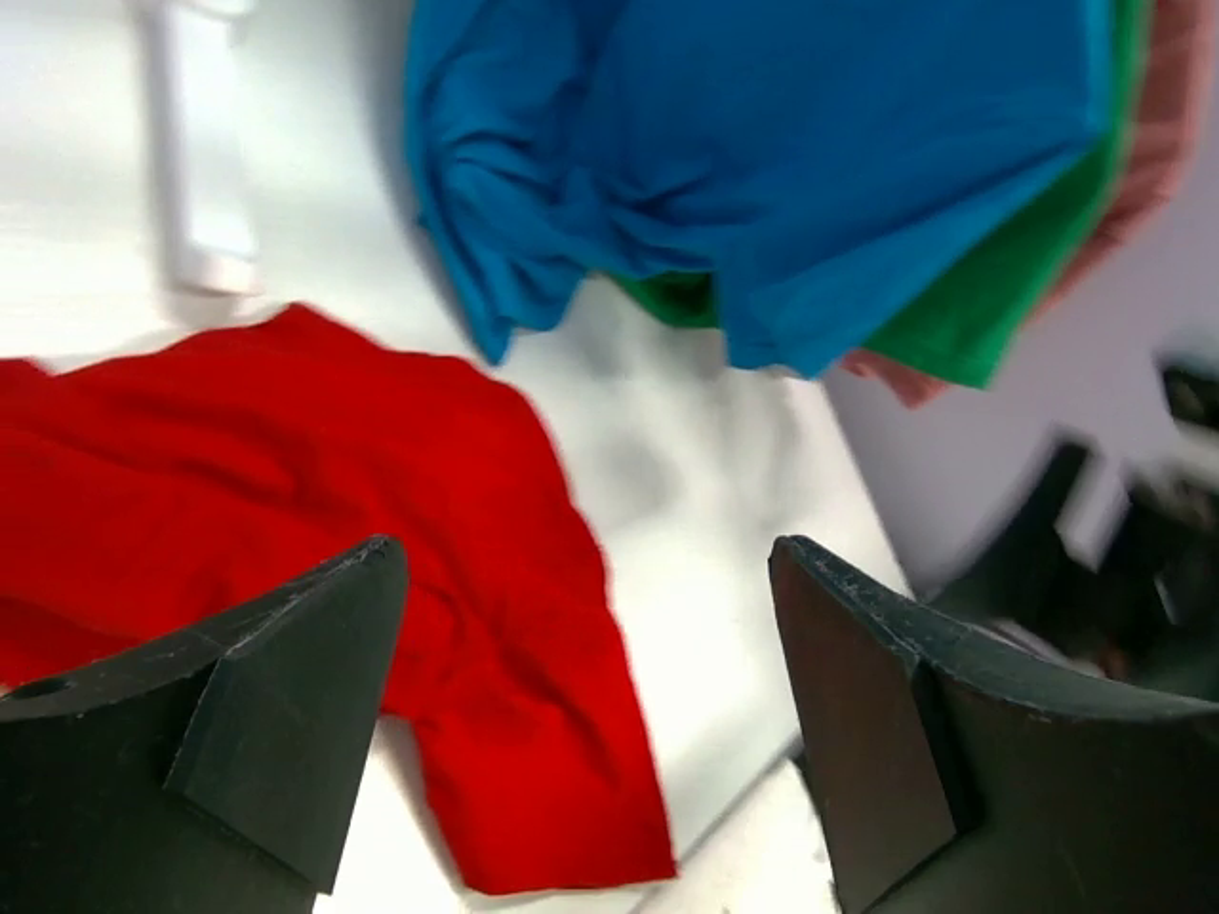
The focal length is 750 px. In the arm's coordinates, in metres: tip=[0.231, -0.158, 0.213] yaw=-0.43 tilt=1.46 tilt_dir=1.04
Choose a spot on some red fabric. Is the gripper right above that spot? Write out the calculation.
Red fabric: at (176, 480)
Spot straight below the gripper: (213, 716)
Gap right in the picture: about -0.046 m
Gap up in the picture: about 0.062 m
Picture right, in the arm's axes = (cos(yaw), sin(yaw)) = (cos(-0.43), sin(-0.43)) = (0.909, -0.417)
Picture up, in the arm's axes = (-sin(yaw), cos(yaw)) = (0.417, 0.909)
Move = gap right * picture right + gap up * picture up = -0.046 * (0.909, -0.417) + 0.062 * (0.417, 0.909) = (-0.016, 0.076) m
Target = tip + move = (0.231, -0.158) + (-0.016, 0.076) = (0.215, -0.082) m
Distance to move = sqrt((-0.016)^2 + 0.076^2) = 0.078 m
Lined up (within 0.02 m)? 0.078 >= 0.02, so no
